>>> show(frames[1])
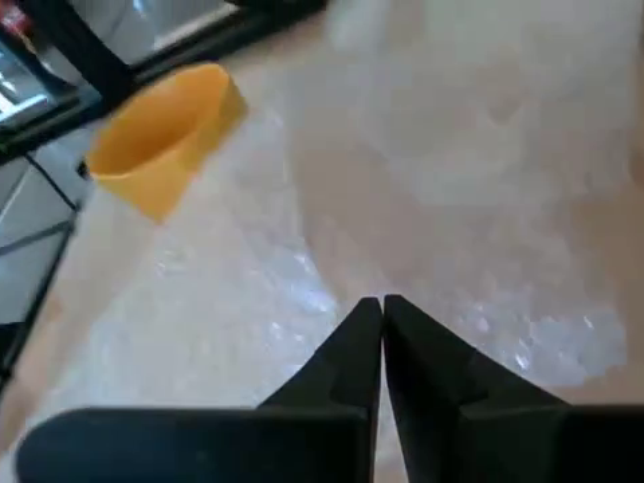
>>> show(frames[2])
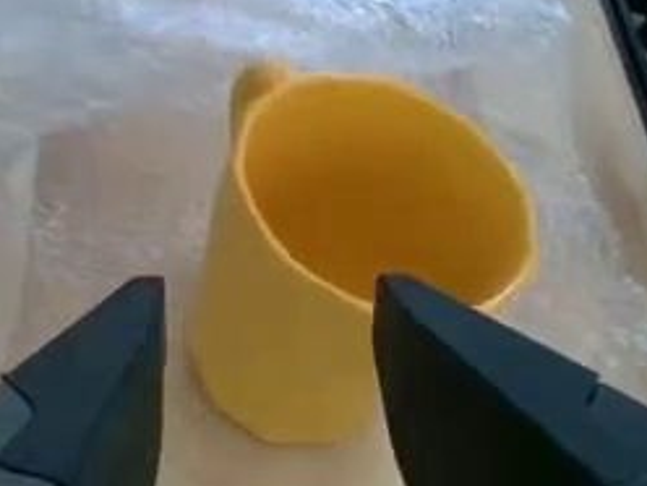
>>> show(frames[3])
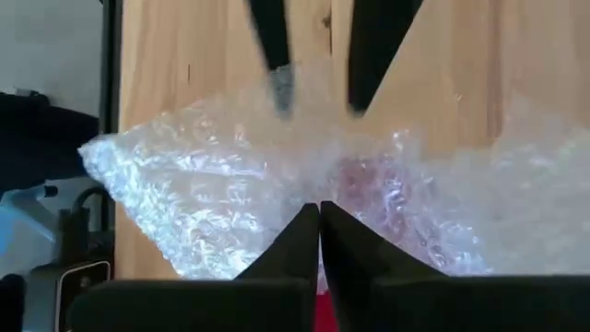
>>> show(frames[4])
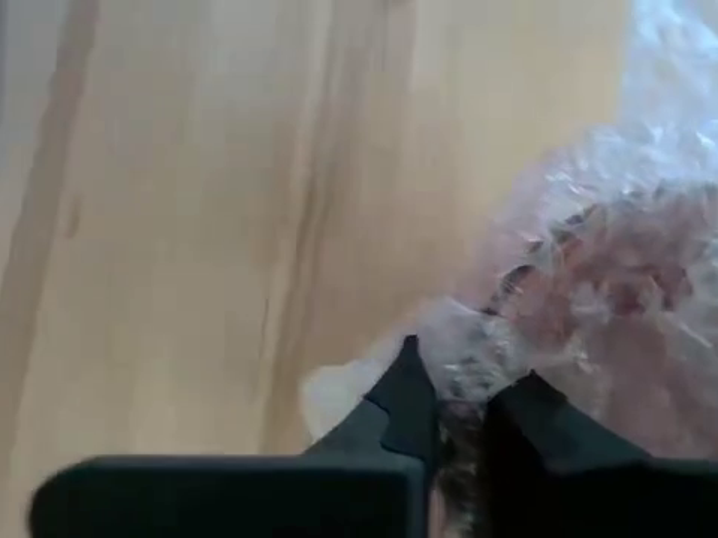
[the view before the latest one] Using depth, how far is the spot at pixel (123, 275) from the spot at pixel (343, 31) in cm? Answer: 26.7
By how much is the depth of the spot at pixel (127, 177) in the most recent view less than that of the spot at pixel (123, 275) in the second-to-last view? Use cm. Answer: 3.6
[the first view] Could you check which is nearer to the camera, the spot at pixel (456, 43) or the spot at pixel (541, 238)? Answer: spot at pixel (541, 238)
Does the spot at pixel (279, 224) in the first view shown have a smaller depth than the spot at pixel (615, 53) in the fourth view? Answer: nope
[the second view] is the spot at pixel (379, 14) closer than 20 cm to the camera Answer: nope
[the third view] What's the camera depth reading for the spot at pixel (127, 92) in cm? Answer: 25.5
